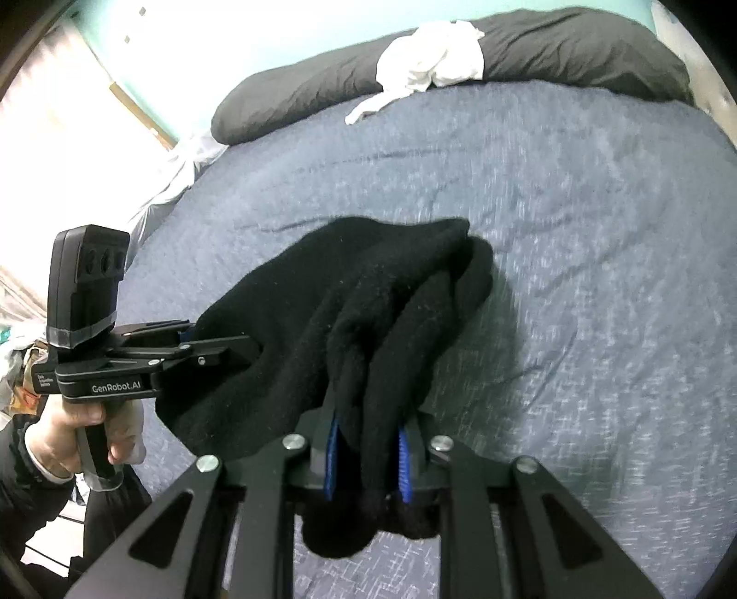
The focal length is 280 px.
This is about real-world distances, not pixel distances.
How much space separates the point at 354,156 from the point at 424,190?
0.223m

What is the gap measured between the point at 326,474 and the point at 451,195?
0.388 m

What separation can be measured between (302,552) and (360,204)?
467mm

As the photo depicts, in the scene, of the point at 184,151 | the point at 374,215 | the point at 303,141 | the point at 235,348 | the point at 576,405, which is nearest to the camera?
the point at 235,348

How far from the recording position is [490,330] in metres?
0.253

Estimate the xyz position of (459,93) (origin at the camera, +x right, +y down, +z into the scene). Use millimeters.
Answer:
(248, -580, 541)

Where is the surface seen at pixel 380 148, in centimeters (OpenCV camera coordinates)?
(3.2, -34.0, 50.4)

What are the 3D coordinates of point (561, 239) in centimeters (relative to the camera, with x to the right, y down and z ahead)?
(22.8, -8.8, 26.3)

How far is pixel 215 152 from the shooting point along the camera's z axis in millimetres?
1050

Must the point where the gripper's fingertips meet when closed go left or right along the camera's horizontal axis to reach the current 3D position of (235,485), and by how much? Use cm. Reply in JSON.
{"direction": "left", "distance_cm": 3.6}

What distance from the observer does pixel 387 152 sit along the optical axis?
48.4 cm

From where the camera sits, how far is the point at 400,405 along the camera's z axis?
90mm

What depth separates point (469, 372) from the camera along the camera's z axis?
0.242 meters

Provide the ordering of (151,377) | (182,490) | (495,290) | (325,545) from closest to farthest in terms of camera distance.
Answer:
1. (182,490)
2. (325,545)
3. (151,377)
4. (495,290)

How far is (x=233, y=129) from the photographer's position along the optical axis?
90.1cm

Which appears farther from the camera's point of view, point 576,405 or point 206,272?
point 206,272

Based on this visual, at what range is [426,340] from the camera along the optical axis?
104mm

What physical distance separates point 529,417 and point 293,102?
106.6 centimetres

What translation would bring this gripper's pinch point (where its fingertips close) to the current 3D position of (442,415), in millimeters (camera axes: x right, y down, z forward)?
(67, 52, 102)

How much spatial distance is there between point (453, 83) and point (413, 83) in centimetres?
11.2

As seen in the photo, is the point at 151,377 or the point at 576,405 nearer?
the point at 151,377

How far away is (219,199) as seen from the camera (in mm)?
731

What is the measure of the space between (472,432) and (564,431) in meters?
0.082

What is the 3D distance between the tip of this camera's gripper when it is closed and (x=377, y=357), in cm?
3.6

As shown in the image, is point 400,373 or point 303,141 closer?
point 400,373

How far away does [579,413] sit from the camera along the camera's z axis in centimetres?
17.8

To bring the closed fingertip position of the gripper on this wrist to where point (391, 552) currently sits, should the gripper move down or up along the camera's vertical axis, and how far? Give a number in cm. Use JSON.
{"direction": "down", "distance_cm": 16.4}
